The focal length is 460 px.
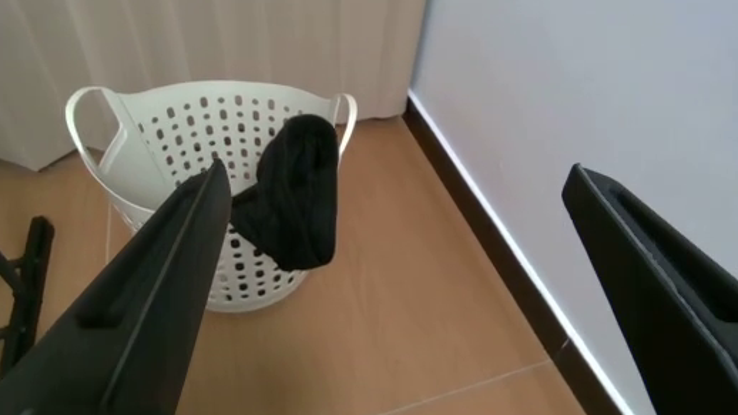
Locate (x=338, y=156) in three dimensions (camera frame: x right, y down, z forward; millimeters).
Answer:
(-47, -80, 720)

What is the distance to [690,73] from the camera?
575 millimetres

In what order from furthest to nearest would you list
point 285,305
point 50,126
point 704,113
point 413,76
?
1. point 413,76
2. point 50,126
3. point 285,305
4. point 704,113

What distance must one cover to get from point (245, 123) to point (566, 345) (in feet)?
2.572

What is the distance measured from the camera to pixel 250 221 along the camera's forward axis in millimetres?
670

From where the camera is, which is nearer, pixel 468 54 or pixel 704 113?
pixel 704 113

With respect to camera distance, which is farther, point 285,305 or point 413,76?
point 413,76

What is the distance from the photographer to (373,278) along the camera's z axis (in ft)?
3.355

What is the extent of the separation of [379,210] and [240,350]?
1.552 feet

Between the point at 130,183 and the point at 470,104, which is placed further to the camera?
the point at 470,104

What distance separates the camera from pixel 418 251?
1.085m

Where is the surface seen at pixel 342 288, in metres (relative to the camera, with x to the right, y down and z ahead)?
(-0.055, 0.175, 0.998)

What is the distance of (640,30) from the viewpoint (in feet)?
2.061

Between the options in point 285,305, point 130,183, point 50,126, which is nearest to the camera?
point 130,183

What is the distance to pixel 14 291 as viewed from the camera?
2.842ft

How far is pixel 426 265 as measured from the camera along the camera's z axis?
106.1 cm

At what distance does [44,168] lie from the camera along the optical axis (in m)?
1.150

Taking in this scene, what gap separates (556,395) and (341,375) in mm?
411

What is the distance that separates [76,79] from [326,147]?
26.98 inches

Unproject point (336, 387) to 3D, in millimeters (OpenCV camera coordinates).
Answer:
(-58, 331, 855)

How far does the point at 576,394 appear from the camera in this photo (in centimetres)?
87.2

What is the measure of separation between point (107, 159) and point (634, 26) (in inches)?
33.18

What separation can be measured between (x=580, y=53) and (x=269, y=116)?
59.9 centimetres
